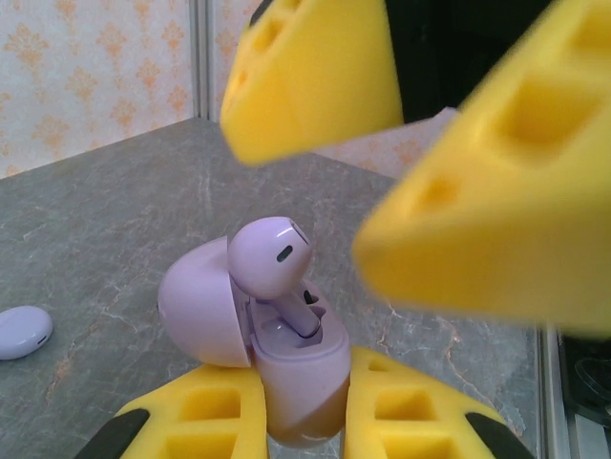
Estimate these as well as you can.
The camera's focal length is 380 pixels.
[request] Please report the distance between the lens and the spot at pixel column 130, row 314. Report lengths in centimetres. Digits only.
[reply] 35.6
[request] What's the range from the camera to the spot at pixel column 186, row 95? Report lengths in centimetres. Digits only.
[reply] 83.5
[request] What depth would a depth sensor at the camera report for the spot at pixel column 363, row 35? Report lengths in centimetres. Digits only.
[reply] 10.2
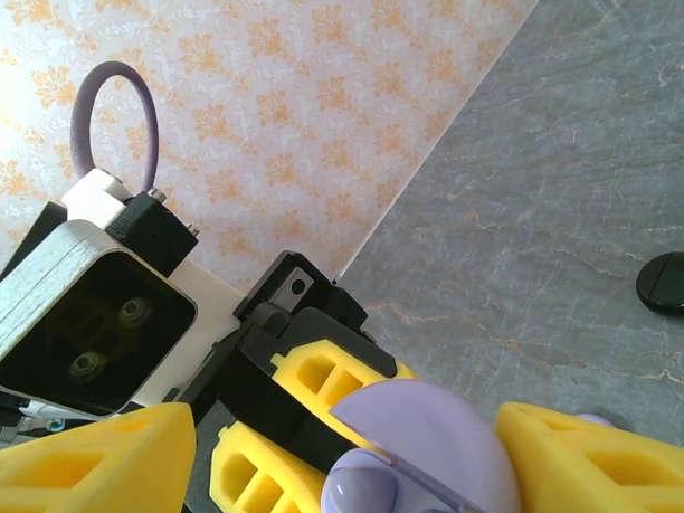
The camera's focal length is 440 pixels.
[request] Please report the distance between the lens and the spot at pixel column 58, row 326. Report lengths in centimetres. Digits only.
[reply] 10.4
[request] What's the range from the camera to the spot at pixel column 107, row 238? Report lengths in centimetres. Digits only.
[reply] 10.9
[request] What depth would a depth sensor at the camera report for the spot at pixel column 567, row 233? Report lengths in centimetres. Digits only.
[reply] 41.8
